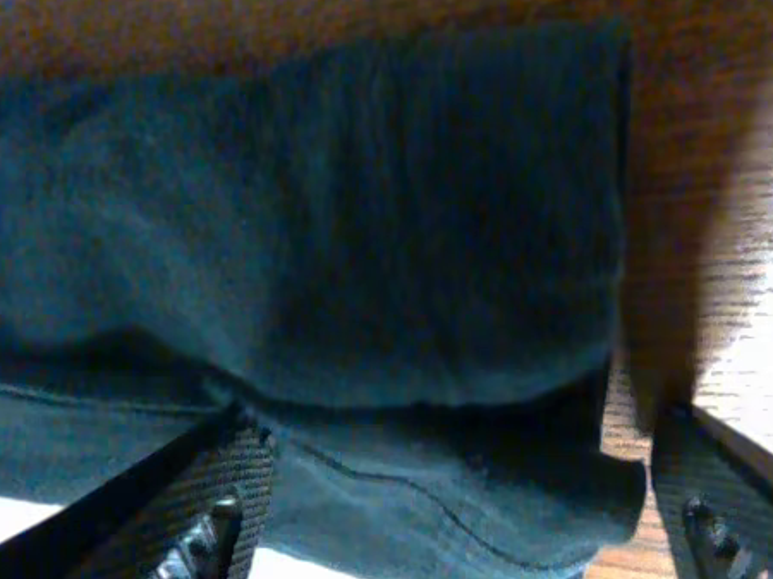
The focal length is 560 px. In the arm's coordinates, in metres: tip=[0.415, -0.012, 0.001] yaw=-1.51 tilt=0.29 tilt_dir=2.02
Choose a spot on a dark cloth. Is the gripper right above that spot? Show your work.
Dark cloth: pixel (318, 234)
Spot straight below the gripper: (461, 491)
Offset right in the image ≈ -0.024 m
Offset up in the image ≈ 0.043 m
Image right, in the arm's axes = (cos(yaw), sin(yaw)) = (cos(-1.51), sin(-1.51)) = (0.061, -0.998)
Image up, in the arm's axes = (-sin(yaw), cos(yaw)) = (0.998, 0.061)
Move = offset right * image right + offset up * image up = -0.024 * (0.061, -0.998) + 0.043 * (0.998, 0.061) = (0.041, 0.027) m
Target = tip + move = (0.415, -0.012) + (0.041, 0.027) = (0.456, 0.015) m
Distance to move = sqrt(0.041^2 + 0.027^2) = 0.049 m
Lined up (within 0.02 m)? 0.049 >= 0.02, so no
